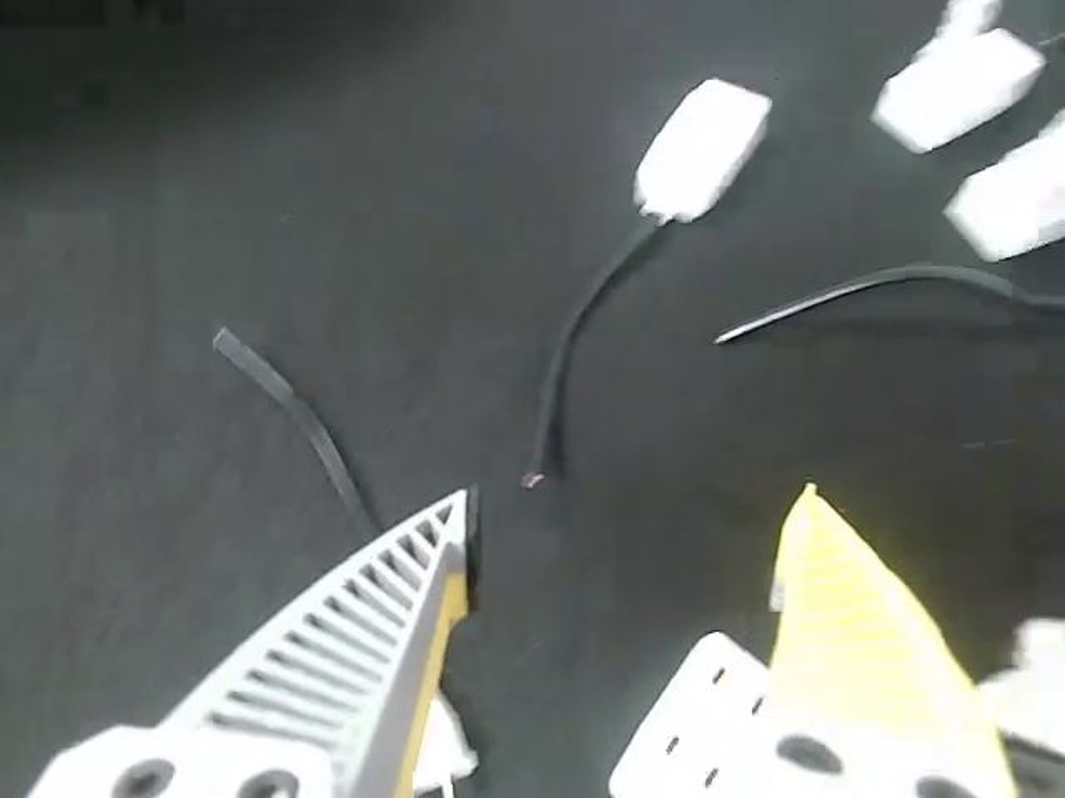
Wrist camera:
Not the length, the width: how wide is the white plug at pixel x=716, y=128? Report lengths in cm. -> I'd estimate 3.7 cm.
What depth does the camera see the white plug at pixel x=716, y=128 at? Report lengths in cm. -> Around 30.0 cm.
